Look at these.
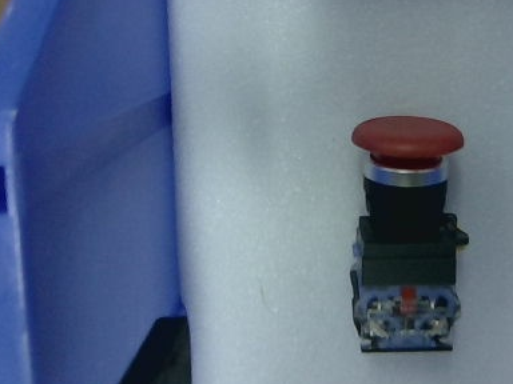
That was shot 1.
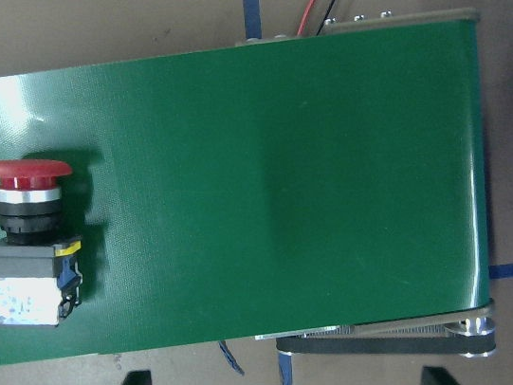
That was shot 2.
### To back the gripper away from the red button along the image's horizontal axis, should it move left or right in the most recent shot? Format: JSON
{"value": "right"}

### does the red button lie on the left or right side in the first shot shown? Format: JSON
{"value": "right"}

